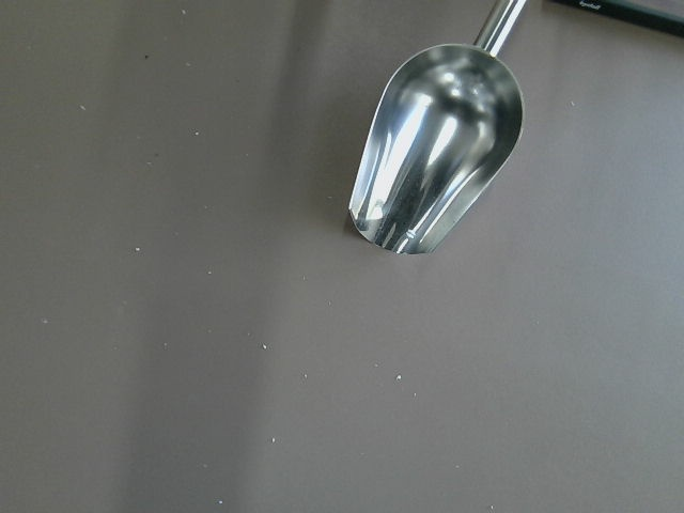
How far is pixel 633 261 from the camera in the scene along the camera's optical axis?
0.378 metres

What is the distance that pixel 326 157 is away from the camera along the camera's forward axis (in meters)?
0.371

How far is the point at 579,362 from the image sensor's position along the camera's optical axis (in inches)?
14.81

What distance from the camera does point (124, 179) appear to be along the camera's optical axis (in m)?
0.365

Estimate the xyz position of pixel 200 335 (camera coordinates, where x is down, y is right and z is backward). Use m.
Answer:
(0.059, -0.106, -0.366)

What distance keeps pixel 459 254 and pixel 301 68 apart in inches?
7.21

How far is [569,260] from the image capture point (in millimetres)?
377

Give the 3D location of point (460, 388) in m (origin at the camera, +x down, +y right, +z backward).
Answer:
(0.101, 0.088, -0.373)

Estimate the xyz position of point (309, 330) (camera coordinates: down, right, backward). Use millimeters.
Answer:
(57, -25, -369)

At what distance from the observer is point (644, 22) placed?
1.241 feet

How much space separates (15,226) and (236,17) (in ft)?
0.736

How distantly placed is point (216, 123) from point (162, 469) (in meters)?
0.259

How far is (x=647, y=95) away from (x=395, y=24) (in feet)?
0.661

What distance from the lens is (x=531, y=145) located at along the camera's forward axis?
14.82 inches

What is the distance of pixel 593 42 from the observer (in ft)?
1.243

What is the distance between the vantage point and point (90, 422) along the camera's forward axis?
362mm

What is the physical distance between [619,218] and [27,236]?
0.444m

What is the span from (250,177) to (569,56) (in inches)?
10.25
